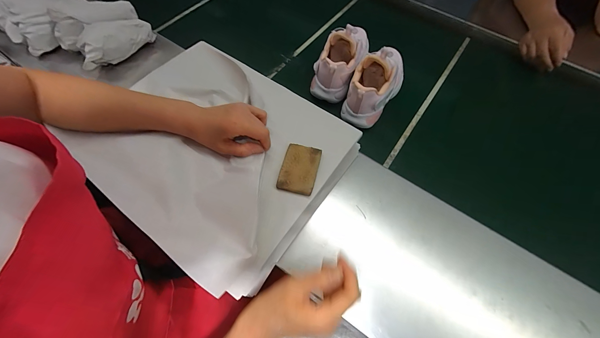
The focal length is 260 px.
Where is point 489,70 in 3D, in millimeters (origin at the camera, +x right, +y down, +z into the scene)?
(505, -261, 696)

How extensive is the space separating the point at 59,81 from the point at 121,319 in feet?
1.045

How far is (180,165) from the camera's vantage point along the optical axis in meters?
0.367

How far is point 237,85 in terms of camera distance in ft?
1.428

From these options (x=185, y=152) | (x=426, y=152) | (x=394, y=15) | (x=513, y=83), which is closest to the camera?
(x=185, y=152)

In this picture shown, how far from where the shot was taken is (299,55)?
613 mm

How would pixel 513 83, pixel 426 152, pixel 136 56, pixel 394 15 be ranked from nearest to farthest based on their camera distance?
pixel 136 56 < pixel 513 83 < pixel 394 15 < pixel 426 152

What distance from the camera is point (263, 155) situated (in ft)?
1.195

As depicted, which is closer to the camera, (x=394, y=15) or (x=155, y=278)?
(x=155, y=278)

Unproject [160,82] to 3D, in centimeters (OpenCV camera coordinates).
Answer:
(-22.6, -14.0, 42.4)

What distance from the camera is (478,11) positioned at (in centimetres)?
71.5

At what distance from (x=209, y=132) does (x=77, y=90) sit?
190mm

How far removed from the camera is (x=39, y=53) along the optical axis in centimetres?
53.0

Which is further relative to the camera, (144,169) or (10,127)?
(144,169)

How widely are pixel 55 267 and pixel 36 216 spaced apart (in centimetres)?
3.8

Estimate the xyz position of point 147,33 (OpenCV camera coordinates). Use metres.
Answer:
(-0.329, -0.292, 0.563)

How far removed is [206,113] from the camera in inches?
14.08

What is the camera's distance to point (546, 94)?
0.647m

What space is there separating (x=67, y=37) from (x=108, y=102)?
281mm

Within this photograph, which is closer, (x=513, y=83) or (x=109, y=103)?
(x=109, y=103)

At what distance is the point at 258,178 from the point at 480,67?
2.337 ft

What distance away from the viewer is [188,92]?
16.92 inches
